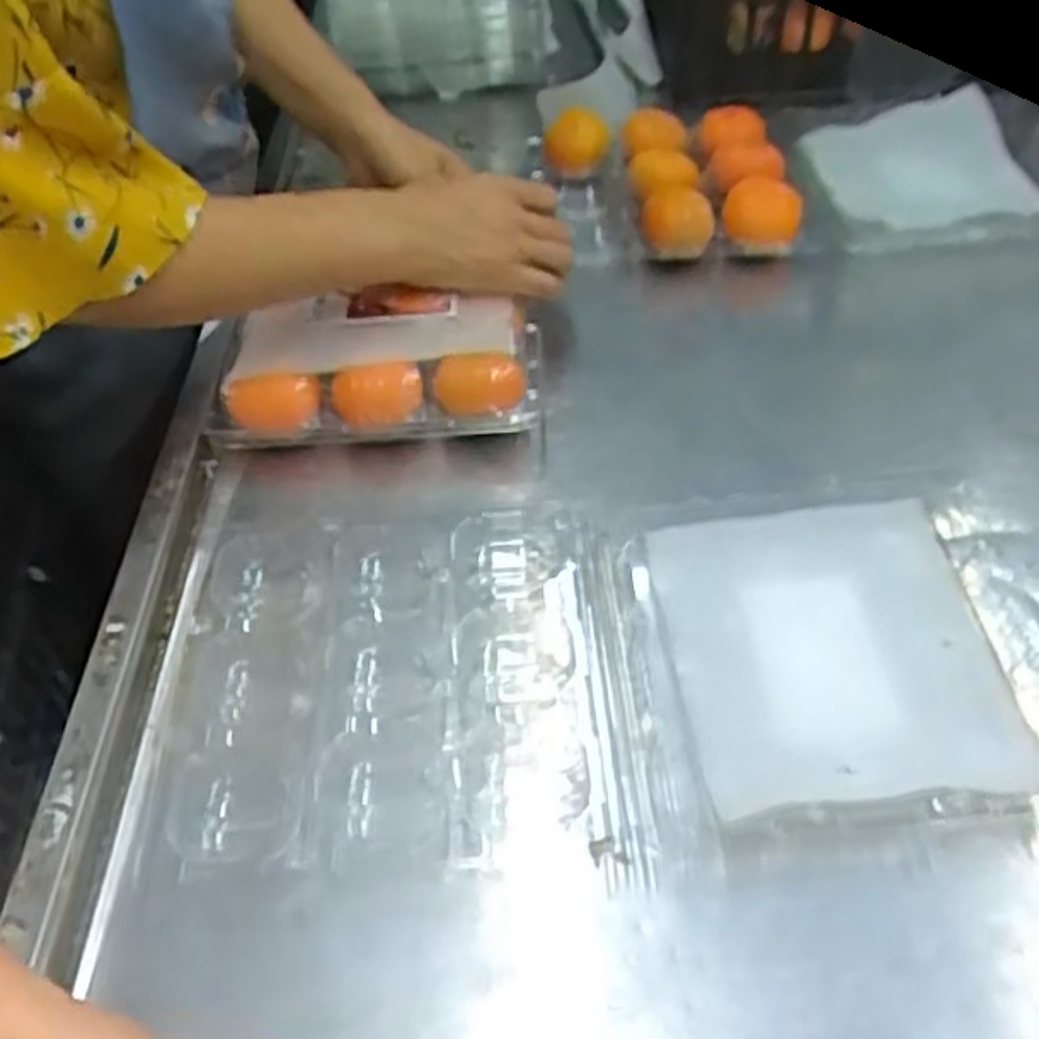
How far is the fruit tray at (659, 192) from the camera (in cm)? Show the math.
Opposite edges: (549, 169), (786, 165)
Physical span ~ 19.3 cm
Apparent span = sqrt((786 - 549)**2 + (169 - 165)**2) = 237 px
Focal length ~ 980 px
Distance = focal length * physical span / apparent span = 980 * 19.3 / 237 = 79.8 cm
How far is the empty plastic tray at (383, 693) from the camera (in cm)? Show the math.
Opposite edges: (174, 693), (641, 696)
Physical span ~ 23.3 cm
Apparent span = sqrt((641 - 174)**2 + (696 - 693)**2) = 467 px
Distance = focal length * physical span / apparent span = 980 * 23.3 / 467 = 48.9 cm
